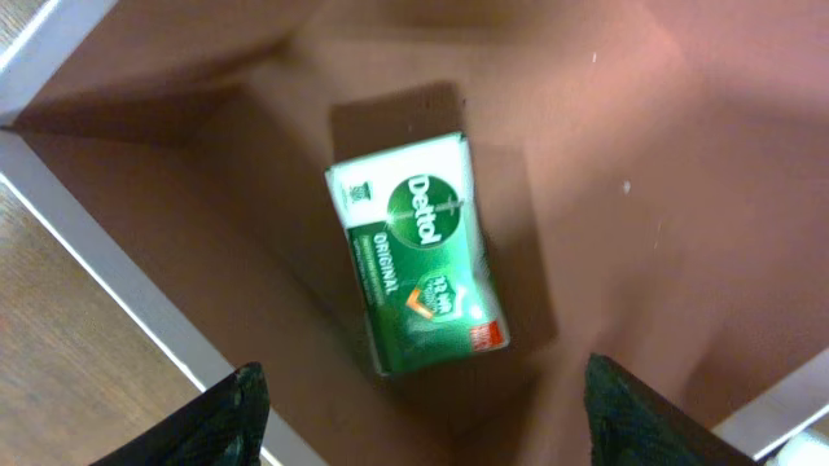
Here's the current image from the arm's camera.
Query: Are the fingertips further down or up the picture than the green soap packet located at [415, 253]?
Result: down
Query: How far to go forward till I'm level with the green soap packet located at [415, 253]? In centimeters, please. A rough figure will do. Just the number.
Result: 7
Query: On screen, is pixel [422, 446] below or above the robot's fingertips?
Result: below
